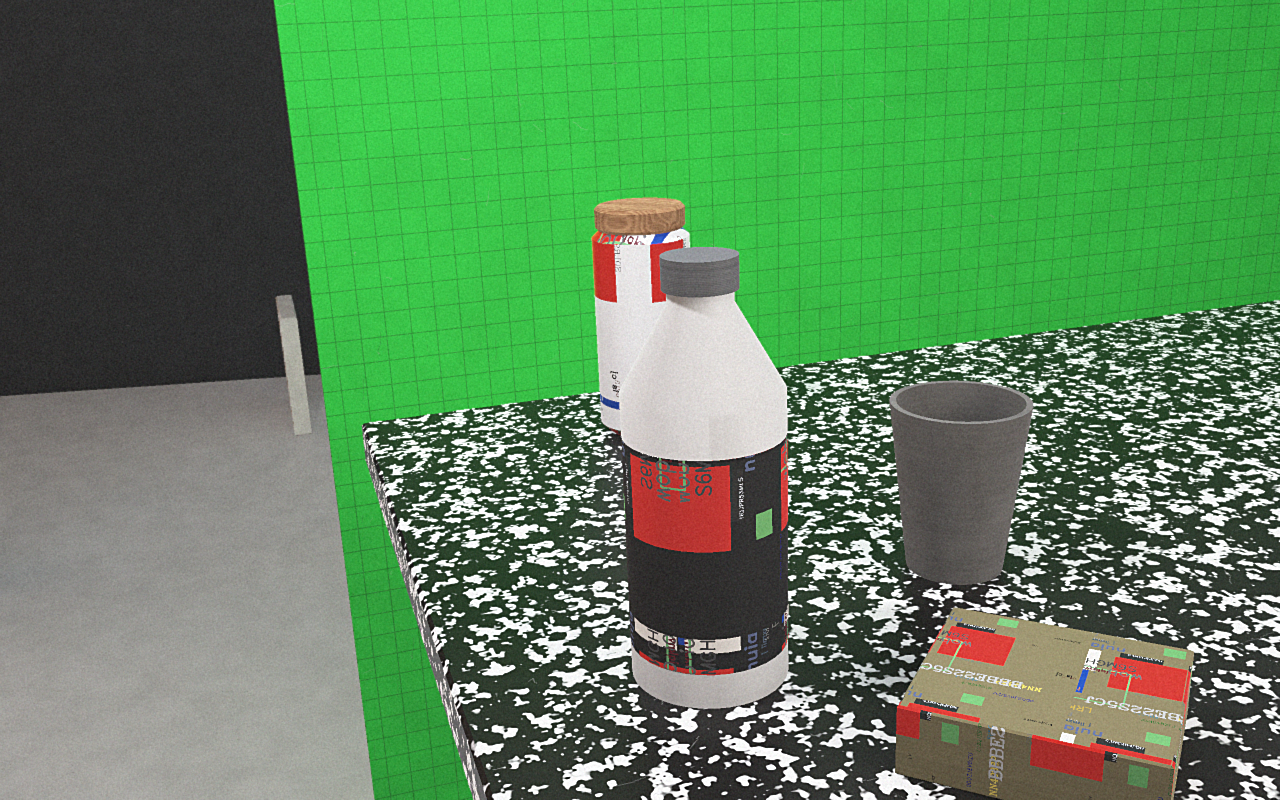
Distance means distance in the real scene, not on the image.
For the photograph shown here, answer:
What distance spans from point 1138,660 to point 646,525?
18.8 cm

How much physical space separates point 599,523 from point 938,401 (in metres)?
0.19

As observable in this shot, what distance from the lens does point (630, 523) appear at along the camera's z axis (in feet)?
1.58

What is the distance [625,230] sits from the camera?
0.74 m

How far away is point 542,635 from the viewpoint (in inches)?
21.45

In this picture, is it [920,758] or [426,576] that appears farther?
[426,576]

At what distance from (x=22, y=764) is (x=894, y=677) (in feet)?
4.93

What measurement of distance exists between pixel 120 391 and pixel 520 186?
246.7 cm

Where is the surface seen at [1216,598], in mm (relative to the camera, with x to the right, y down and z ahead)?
(260, 90, 552)

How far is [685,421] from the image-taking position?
44.7 cm

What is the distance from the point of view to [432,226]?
1.16 meters

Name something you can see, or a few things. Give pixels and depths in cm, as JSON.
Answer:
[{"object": "cup", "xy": [958, 475], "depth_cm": 55.2}, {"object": "box", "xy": [1044, 712], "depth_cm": 42.1}]

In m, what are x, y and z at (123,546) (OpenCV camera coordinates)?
(-0.968, 0.275, 2.295)

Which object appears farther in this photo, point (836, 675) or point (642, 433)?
point (836, 675)

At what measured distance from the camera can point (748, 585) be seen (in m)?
0.47

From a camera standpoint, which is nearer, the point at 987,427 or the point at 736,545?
the point at 736,545

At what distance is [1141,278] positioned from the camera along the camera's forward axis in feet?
4.68

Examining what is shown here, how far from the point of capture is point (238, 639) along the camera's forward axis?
193.1 centimetres
